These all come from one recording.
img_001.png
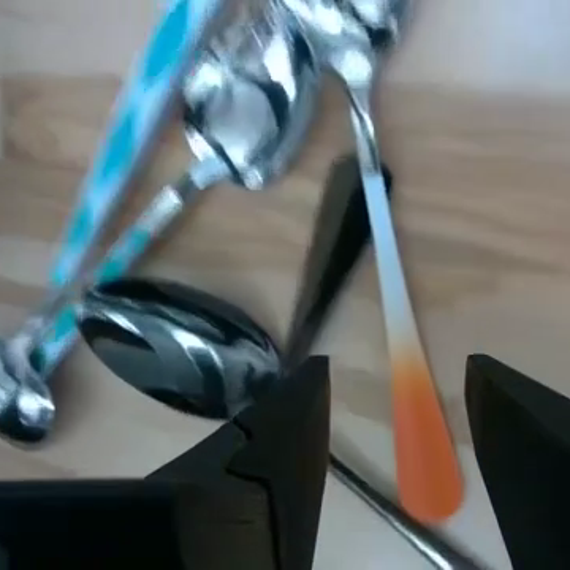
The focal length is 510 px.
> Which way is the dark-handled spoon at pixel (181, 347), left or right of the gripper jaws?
Left, that's it.
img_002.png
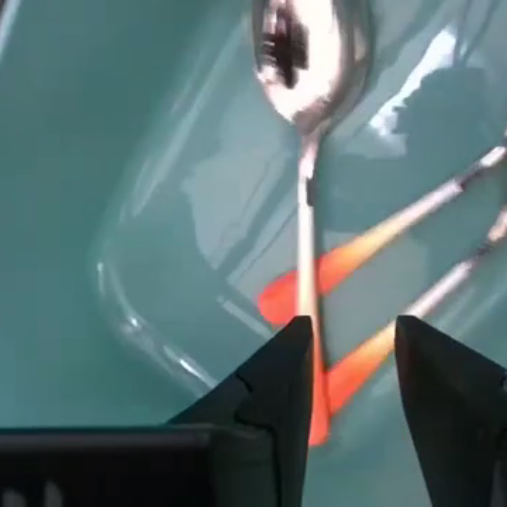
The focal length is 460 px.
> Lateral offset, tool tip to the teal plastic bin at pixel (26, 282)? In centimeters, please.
Something like 11.9cm left.
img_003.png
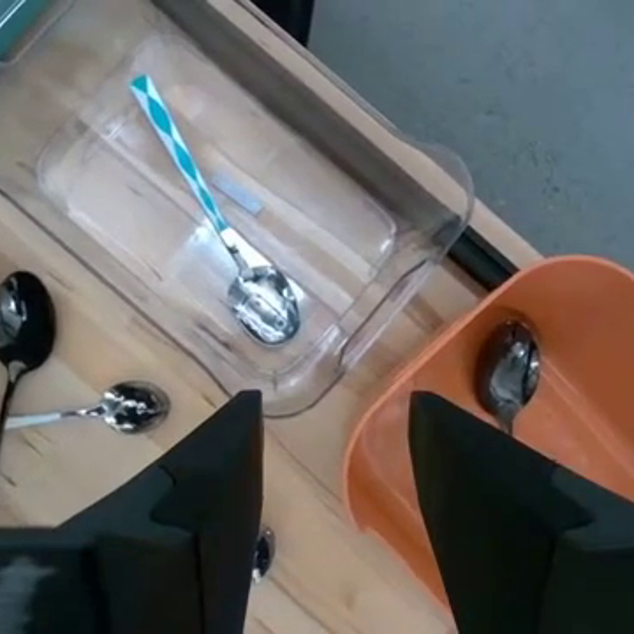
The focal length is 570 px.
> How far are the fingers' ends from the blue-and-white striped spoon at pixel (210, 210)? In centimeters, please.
Estimated at 28.9cm.
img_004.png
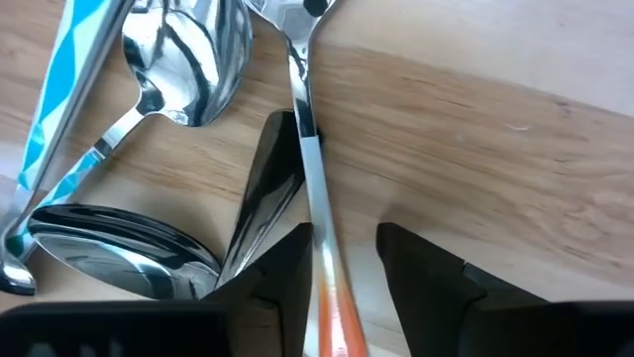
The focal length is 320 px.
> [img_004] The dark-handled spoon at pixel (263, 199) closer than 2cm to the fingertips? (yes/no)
no
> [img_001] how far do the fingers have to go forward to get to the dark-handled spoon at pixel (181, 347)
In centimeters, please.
The dark-handled spoon at pixel (181, 347) is 4.5cm ahead.
